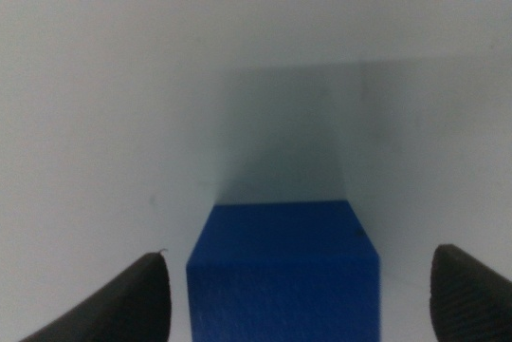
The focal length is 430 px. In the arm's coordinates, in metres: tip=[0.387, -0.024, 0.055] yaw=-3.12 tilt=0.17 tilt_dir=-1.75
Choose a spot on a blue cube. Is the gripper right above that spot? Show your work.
Blue cube: pixel (284, 275)
Spot straight below the gripper: (303, 276)
Error right in the picture ≈ -0.005 m
Error up in the picture ≈ 0.003 m
Picture right, in the arm's axes = (cos(yaw), sin(yaw)) = (cos(-3.12), sin(-3.12)) = (-1.000, -0.022)
Picture up, in the arm's axes = (-sin(yaw), cos(yaw)) = (0.022, -1.000)
Move = error right · picture right + error up · picture up = -0.005 · (-1.000, -0.022) + 0.003 · (0.022, -1.000) = (0.005, -0.003) m
Target = tip + move = (0.387, -0.024) + (0.005, -0.003) = (0.392, -0.027) m
Length of the move = √(0.005² + (-0.003)²) = 0.006 m
Lined up (within 0.02 m)? 0.006 < 0.02, so yes
